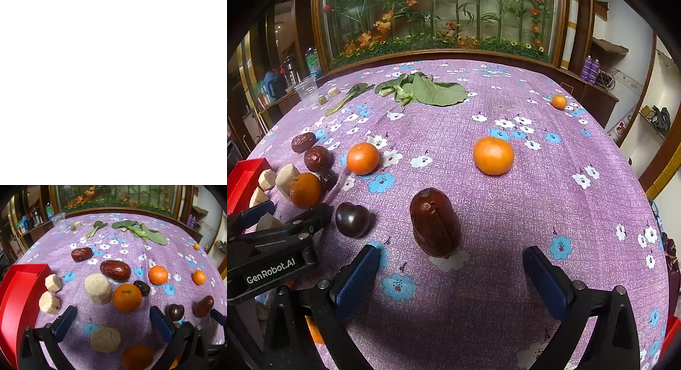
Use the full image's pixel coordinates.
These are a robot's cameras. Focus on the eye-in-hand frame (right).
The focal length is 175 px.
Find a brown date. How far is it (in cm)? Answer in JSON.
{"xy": [434, 221], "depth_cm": 8.3}
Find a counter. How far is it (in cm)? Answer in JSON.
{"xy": [538, 199], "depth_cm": 13.9}
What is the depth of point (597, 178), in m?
0.157
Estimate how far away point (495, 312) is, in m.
0.089
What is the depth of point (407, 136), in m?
0.189
